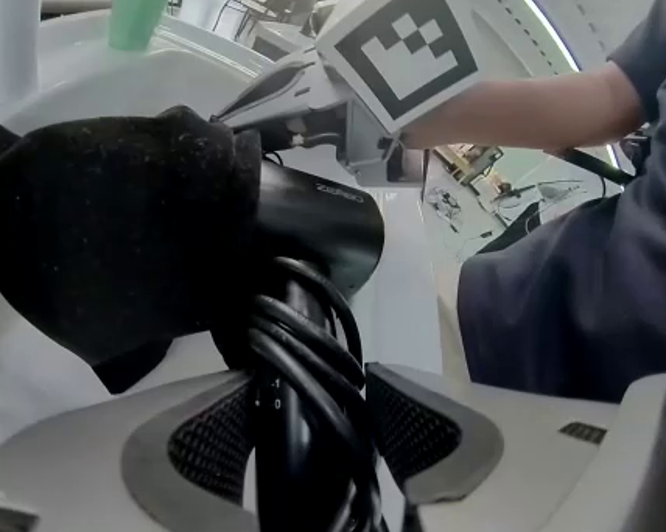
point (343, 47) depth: 7.7 centimetres
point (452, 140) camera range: 17.4 centimetres
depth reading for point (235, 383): 8.9 centimetres
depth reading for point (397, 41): 7.4 centimetres
